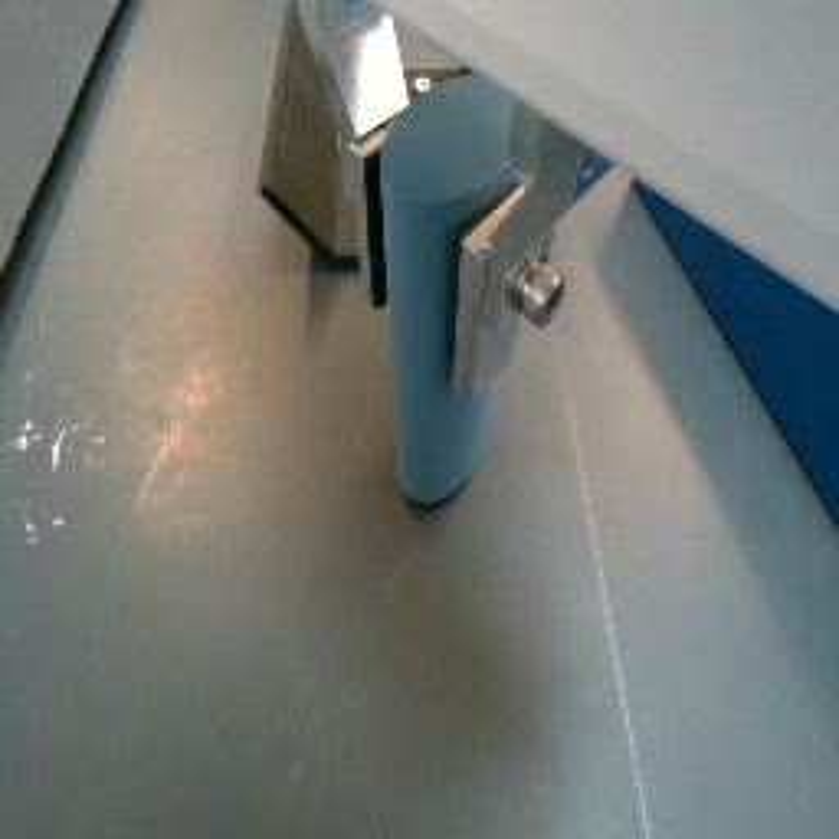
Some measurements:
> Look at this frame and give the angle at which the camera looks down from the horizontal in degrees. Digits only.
57
